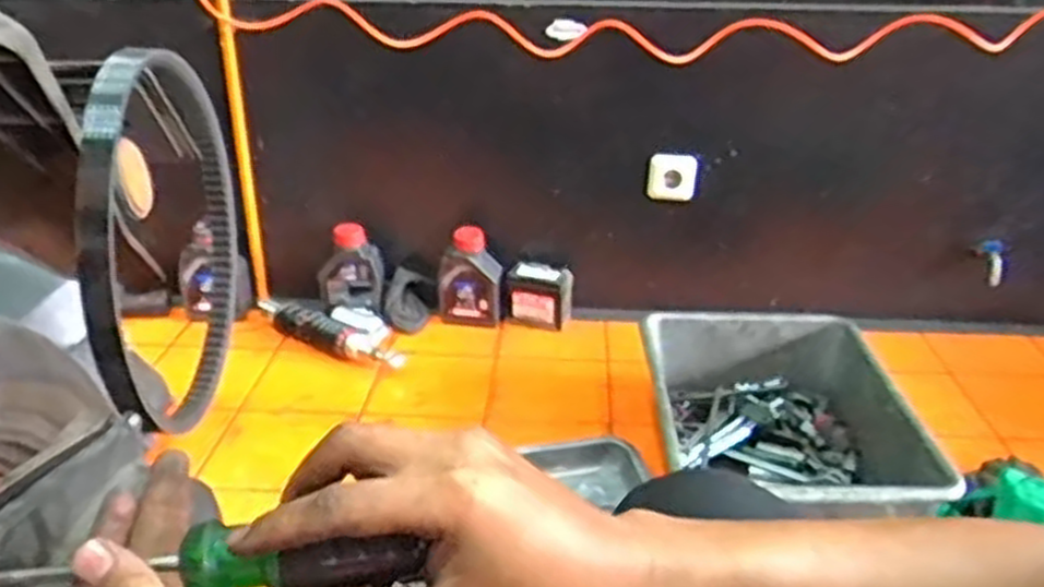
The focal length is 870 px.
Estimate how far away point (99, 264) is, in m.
0.633
